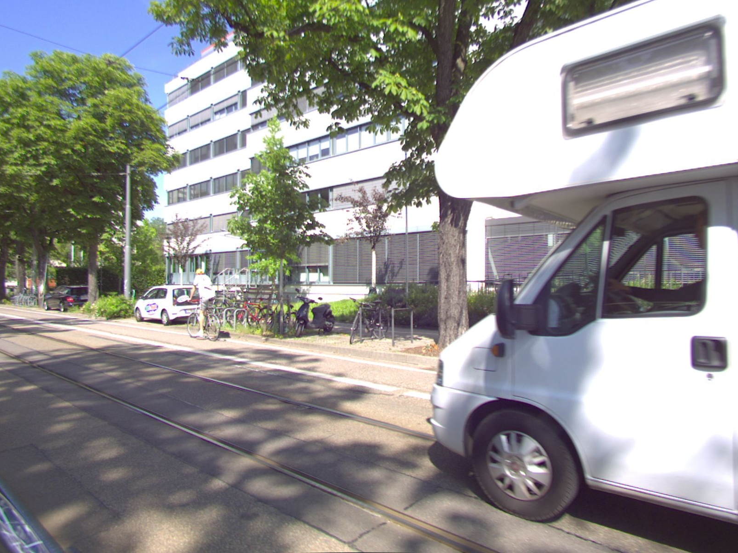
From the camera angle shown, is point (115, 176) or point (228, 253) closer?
point (115, 176)

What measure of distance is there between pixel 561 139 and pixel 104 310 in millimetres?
22287

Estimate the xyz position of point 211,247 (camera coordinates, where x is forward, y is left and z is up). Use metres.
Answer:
(38.66, 13.39, 2.41)

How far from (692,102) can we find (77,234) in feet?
93.9

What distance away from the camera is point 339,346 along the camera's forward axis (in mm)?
11178

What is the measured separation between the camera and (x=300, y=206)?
13.4 m

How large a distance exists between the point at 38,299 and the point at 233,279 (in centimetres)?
1284

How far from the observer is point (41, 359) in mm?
9079

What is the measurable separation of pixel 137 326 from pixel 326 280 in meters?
12.0

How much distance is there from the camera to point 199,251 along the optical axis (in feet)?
131

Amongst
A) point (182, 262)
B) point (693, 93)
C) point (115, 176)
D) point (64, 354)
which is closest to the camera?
point (693, 93)

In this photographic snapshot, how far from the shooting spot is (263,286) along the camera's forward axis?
28.3m

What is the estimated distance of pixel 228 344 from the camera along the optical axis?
11924mm

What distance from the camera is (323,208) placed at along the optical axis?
45.2 feet

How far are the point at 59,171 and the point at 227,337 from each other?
15043mm

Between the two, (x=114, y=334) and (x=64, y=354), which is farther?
(x=114, y=334)

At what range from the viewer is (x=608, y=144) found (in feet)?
8.18

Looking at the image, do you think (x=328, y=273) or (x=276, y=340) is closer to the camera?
(x=276, y=340)

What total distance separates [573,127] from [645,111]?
13.7 inches

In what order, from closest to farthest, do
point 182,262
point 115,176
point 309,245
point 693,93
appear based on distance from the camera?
point 693,93
point 309,245
point 115,176
point 182,262

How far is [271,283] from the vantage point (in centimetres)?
2891

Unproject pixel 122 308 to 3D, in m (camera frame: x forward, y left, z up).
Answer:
(20.36, 11.03, -1.38)

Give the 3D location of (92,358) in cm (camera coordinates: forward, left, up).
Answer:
(924, 563, -161)
